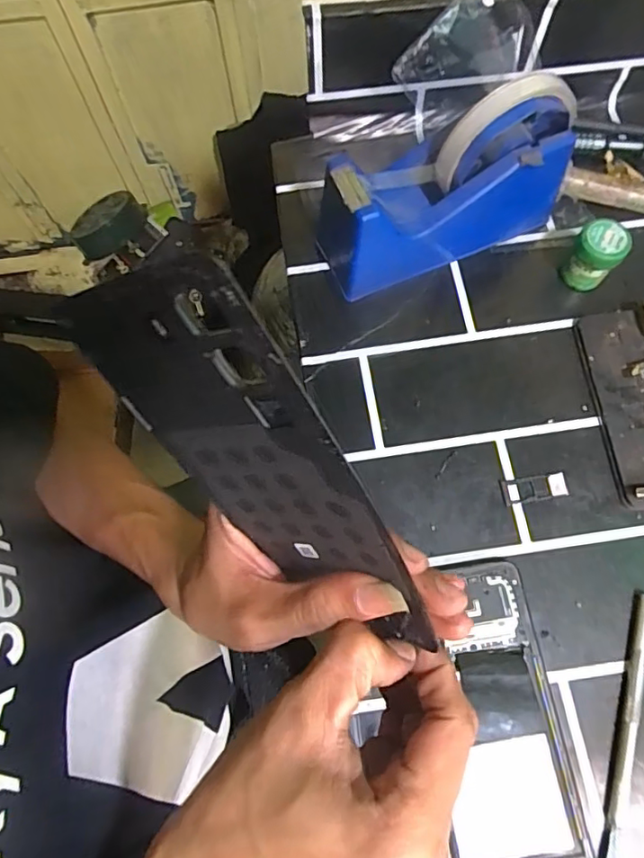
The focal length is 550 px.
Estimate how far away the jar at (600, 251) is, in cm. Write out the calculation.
Opposite edges: (620, 223), (568, 288)
Real span ≈ 5.5 cm
Apparent span = √((620 - 568)² + (288 - 223)²) = 83 px
Depth = focal length · real span / apparent span = 550 · 5.5 / 83 = 36.4 cm
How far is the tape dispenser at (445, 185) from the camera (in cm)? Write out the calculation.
Opposite edges: (317, 245), (573, 133)
Real span ≈ 17.7 cm
Apparent span = √((573 - 317)² + (245 - 133)²) = 279 px
Depth = focal length · real span / apparent span = 550 · 17.7 / 279 = 34.9 cm
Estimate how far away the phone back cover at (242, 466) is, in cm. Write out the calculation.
Opposite edges: (126, 275), (435, 652)
Real span ≈ 16.3 cm
Apparent span = √((435 - 126)² + (652 - 275)²) = 487 px
Depth = focal length · real span / apparent span = 550 · 16.3 / 487 = 18.4 cm
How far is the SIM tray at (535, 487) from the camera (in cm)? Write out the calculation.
Opposite edges: (502, 493), (567, 484)
Real span ≈ 4.0 cm
Apparent span = √((567 - 502)² + (493 - 484)²) = 66 px
Depth = focal length · real span / apparent span = 550 · 4.0 / 66 = 33.3 cm
